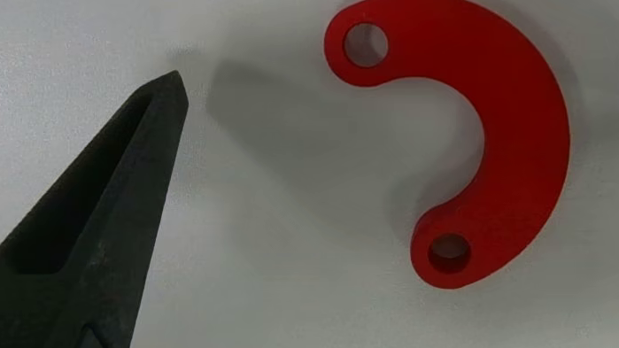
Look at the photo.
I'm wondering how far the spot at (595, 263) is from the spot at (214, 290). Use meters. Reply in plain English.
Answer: Looks like 0.094 metres.
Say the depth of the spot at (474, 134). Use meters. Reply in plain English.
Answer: It's 0.130 metres away.
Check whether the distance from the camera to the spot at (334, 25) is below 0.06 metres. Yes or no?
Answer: No.
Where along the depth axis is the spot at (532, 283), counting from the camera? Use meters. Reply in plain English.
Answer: Approximately 0.138 metres.
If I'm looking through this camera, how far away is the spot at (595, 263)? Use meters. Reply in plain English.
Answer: The spot at (595, 263) sits about 0.134 metres away.
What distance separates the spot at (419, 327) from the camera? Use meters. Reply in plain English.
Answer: Estimated at 0.145 metres.
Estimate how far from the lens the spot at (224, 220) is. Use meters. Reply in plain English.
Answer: Approximately 0.144 metres.
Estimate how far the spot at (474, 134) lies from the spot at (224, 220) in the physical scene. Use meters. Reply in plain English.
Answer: Around 0.064 metres, point to point.
